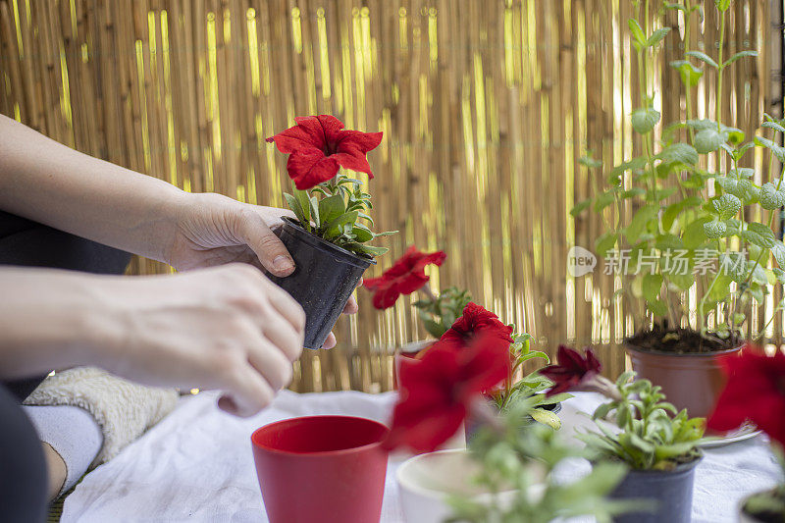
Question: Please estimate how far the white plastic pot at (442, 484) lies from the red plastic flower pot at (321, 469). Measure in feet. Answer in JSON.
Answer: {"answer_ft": 0.3}

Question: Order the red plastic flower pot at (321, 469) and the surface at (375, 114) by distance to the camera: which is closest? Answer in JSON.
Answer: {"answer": "red plastic flower pot at (321, 469)"}

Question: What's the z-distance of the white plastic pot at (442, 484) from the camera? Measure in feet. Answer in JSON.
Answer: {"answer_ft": 2.1}

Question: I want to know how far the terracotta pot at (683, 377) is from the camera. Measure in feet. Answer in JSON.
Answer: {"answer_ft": 3.2}

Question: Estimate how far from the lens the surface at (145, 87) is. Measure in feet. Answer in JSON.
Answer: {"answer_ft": 4.0}

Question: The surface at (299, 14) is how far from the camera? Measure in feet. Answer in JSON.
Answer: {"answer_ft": 4.0}

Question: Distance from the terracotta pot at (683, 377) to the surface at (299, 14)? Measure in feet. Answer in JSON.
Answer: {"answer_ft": 2.1}

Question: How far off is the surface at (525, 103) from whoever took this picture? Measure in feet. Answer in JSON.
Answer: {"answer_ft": 4.0}

